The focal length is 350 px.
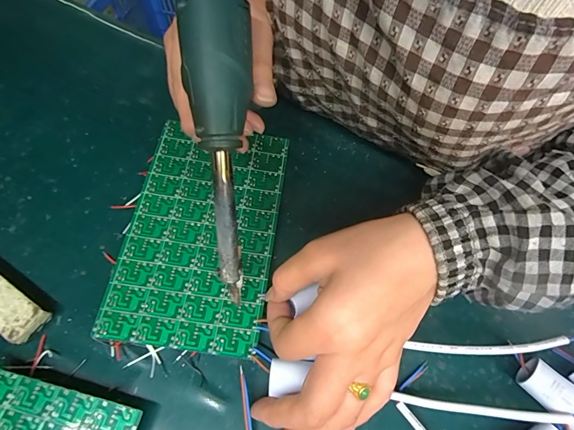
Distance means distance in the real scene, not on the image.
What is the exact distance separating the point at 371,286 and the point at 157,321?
0.153 metres

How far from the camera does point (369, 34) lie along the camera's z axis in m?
0.192

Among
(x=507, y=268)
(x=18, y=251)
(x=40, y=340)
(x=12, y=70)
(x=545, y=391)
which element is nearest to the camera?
(x=507, y=268)

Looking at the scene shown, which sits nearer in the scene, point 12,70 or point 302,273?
point 302,273

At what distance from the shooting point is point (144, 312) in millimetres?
249

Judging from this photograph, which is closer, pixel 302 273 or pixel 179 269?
pixel 302 273

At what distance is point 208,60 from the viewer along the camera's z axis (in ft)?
0.648

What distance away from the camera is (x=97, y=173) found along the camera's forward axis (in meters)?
0.320

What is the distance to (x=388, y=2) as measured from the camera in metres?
0.169

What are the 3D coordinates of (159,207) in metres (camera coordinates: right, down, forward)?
(-0.104, -0.006, 0.284)

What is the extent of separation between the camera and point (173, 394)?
0.794 ft

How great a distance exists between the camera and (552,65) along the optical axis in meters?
0.152

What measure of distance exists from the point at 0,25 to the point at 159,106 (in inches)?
9.86

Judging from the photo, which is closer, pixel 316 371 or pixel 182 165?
pixel 316 371

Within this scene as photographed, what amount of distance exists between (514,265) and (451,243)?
0.033m

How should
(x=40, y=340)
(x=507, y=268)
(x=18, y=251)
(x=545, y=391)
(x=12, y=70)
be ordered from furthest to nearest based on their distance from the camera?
(x=12, y=70)
(x=18, y=251)
(x=40, y=340)
(x=545, y=391)
(x=507, y=268)

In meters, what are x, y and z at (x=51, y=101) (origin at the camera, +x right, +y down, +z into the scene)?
(-0.240, -0.116, 0.354)

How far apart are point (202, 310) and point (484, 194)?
0.200m

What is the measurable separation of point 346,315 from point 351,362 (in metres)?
0.030

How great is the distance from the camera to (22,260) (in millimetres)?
283

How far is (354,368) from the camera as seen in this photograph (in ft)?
0.650

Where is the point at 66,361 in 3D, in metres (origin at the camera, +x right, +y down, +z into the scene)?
(-0.158, 0.105, 0.250)

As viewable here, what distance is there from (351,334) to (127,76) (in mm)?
346
